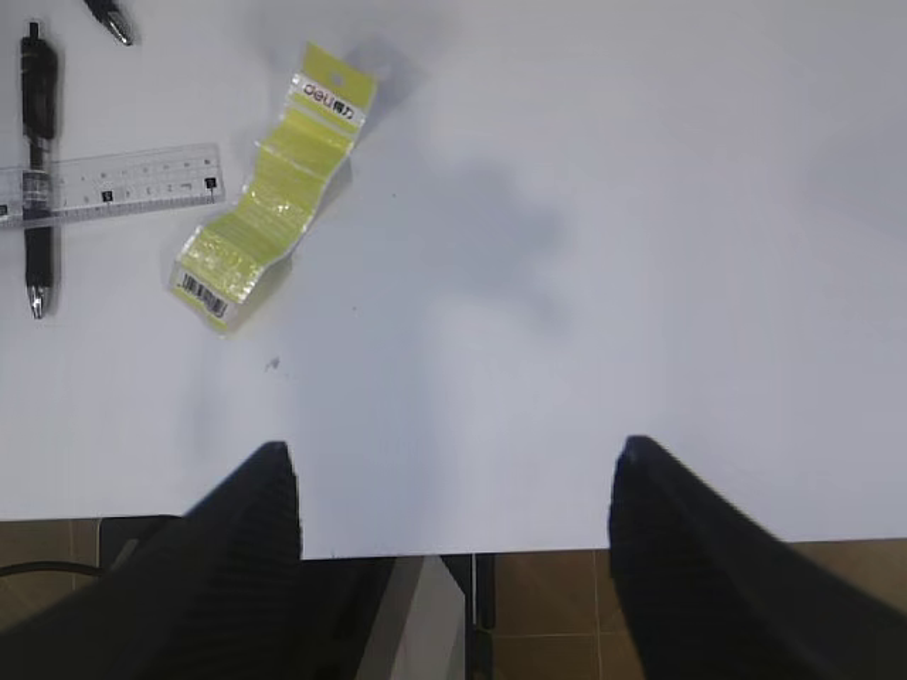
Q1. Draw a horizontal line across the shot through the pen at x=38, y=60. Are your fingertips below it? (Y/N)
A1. Y.

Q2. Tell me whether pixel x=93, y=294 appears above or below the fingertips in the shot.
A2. Above.

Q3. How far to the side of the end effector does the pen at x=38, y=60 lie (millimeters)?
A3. Left by 197 mm.

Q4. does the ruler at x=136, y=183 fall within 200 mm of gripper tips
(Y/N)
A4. N.

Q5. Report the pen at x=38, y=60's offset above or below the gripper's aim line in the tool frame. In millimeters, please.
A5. Up by 44 mm.

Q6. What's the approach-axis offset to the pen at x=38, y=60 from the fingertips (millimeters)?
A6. About 272 mm.

